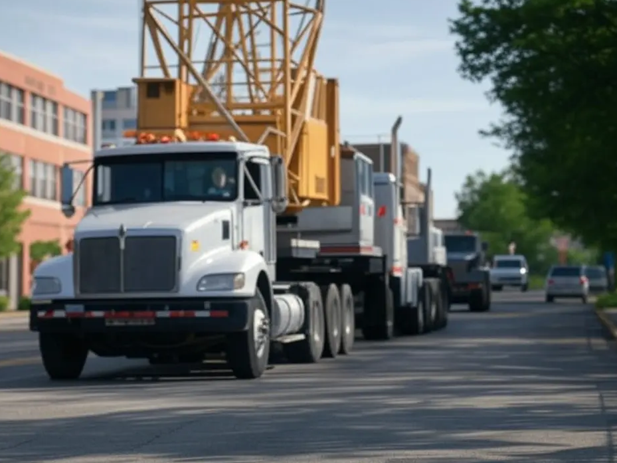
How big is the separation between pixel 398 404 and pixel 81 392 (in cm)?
406

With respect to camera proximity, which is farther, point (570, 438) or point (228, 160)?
point (228, 160)

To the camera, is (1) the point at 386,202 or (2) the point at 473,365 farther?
(1) the point at 386,202

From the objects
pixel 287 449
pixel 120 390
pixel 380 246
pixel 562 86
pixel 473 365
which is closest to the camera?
pixel 287 449

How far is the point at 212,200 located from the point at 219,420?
658 centimetres

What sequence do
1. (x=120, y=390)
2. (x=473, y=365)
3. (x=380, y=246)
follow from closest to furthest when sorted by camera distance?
(x=120, y=390), (x=473, y=365), (x=380, y=246)

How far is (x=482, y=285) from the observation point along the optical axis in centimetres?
5317

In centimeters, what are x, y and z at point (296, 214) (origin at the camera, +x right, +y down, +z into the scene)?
(-18, -26, 2520)

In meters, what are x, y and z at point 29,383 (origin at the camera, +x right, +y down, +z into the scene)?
(-3.36, 1.83, 20.55)

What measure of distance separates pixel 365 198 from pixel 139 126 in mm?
6046

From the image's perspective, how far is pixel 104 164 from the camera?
21.9 m

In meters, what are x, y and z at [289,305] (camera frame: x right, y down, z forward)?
(-0.25, 0.99, 22.81)

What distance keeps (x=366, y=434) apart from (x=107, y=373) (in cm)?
956

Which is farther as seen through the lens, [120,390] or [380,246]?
[380,246]

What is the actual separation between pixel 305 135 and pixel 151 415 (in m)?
9.86

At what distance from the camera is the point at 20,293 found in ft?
255

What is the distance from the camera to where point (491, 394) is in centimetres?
1827

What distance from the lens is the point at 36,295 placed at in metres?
20.6

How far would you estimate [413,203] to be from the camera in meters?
36.9

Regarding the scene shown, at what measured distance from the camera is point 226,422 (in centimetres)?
1499

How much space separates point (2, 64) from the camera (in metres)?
74.7

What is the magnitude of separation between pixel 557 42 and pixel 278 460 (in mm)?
26657

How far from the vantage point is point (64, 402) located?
17492 millimetres
